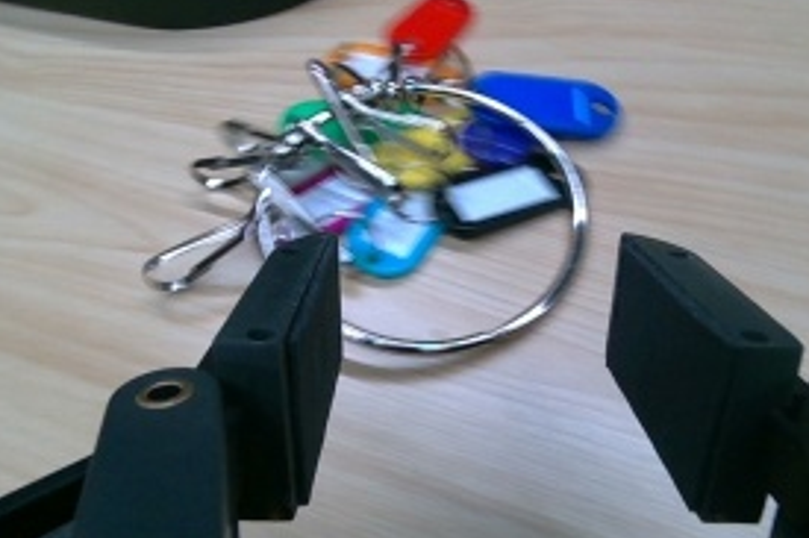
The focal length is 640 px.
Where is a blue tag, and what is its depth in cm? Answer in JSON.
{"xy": [566, 107], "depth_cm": 19.9}
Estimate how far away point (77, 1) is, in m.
0.255
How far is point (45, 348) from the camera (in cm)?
16.5
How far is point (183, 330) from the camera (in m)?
0.165
